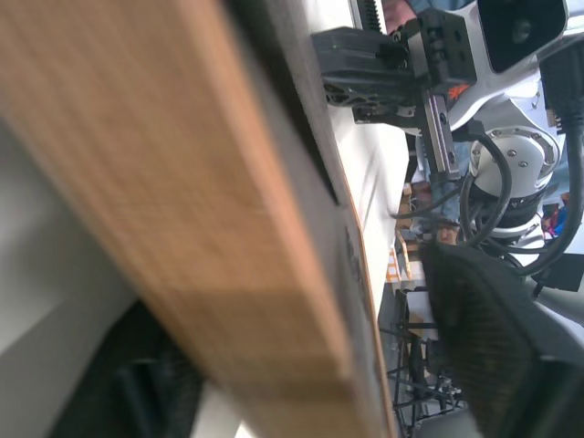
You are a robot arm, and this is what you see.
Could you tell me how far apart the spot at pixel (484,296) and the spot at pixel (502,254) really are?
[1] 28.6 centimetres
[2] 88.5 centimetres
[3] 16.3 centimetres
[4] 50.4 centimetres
1
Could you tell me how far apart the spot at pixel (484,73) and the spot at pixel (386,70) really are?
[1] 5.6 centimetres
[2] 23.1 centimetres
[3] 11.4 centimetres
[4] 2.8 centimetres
1
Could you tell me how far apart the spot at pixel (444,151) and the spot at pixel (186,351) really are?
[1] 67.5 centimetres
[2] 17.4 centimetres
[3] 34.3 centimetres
2
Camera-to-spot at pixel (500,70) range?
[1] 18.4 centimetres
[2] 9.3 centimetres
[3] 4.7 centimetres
1
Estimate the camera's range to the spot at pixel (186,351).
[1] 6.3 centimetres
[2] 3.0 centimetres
1
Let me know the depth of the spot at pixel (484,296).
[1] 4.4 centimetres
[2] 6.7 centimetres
2
